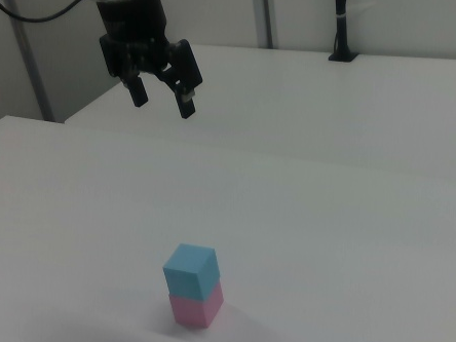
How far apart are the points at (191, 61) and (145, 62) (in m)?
0.06
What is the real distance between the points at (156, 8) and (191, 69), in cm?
8.3
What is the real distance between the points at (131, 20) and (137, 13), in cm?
1.0
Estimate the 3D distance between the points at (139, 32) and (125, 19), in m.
0.02
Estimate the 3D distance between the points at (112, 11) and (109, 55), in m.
0.11
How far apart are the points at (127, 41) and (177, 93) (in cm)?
8.8
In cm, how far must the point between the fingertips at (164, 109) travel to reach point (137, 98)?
4.6
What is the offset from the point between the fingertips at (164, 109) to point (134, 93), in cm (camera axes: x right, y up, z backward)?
-4.3, 2.2, -0.8
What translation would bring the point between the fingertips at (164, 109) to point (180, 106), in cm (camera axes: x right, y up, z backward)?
2.6, -0.1, 4.4
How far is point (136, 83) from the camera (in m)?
0.85
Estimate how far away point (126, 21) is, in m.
0.73
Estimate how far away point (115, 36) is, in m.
0.75
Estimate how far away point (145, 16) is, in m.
0.74
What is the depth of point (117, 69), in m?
0.85
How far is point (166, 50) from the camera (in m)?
0.76
